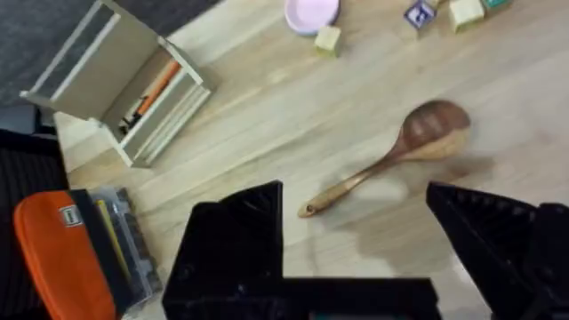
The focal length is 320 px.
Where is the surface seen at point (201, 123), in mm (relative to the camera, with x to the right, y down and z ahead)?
(-132, -66, 529)

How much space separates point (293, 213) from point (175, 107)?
26.5cm

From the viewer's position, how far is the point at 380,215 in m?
0.418

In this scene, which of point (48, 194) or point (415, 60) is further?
point (48, 194)

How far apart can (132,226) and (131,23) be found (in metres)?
0.316

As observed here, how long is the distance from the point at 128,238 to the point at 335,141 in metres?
0.362

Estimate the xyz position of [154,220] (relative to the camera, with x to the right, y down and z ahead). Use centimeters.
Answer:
(-21.3, 9.5, 54.1)

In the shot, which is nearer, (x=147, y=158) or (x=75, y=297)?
(x=75, y=297)

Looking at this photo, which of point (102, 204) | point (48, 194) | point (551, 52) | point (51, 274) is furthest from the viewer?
point (102, 204)

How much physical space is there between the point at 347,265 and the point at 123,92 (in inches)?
17.67

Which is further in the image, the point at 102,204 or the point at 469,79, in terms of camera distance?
the point at 102,204

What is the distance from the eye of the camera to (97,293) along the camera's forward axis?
17.68 inches

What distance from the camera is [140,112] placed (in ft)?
1.830

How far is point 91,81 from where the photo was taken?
494 millimetres

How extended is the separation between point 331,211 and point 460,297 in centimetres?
17.9

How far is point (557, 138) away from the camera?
1.181 feet

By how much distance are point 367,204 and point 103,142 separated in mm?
485

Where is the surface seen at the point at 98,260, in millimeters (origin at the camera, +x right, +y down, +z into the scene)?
(-270, 143, 475)

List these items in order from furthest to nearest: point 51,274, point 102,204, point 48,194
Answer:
point 102,204, point 48,194, point 51,274

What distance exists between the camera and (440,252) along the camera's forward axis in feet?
1.278

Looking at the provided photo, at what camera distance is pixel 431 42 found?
0.417m

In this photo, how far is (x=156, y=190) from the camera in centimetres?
54.6

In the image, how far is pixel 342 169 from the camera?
44.0 cm
